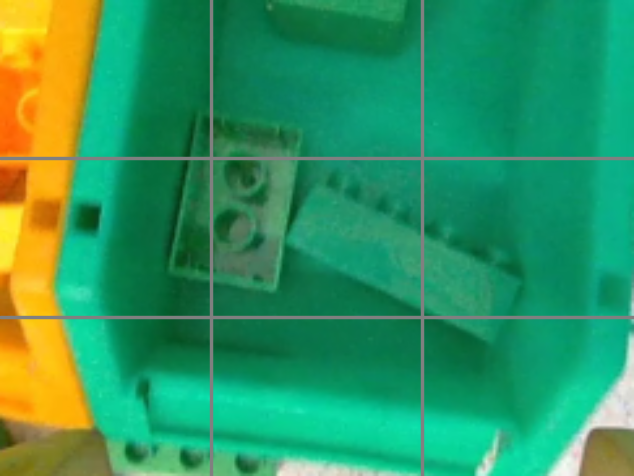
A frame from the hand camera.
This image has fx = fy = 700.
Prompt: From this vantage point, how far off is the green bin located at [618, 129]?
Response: roughly 5.8 inches

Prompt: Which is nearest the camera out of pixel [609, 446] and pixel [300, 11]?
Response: pixel [609, 446]

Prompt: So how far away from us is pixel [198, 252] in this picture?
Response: roughly 8.0 inches

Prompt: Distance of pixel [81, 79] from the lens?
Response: roughly 6.0 inches

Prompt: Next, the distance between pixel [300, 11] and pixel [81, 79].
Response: roughly 2.9 inches

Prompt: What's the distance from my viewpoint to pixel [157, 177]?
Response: roughly 6.9 inches

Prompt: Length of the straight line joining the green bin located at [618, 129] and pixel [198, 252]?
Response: roughly 4.6 inches

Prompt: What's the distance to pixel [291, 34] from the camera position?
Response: roughly 8.6 inches

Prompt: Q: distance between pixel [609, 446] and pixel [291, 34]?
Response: roughly 6.6 inches

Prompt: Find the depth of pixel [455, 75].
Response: roughly 8.8 inches

